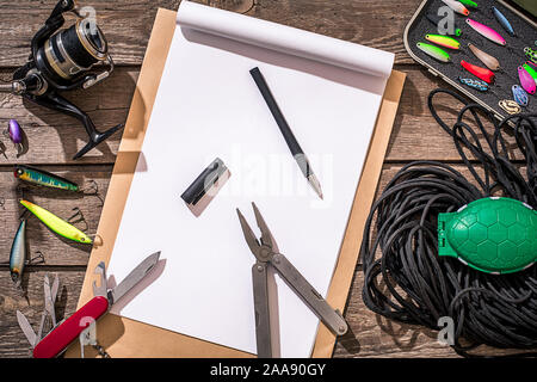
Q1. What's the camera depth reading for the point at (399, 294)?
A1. 0.728 m.

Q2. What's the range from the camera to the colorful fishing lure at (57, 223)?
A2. 0.735 m.

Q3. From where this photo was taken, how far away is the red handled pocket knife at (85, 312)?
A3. 0.716 m.

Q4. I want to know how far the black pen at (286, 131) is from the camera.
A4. 0.721 m.

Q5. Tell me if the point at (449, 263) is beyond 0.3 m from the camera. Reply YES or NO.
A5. YES.

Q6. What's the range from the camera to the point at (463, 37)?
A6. 0.737 m.

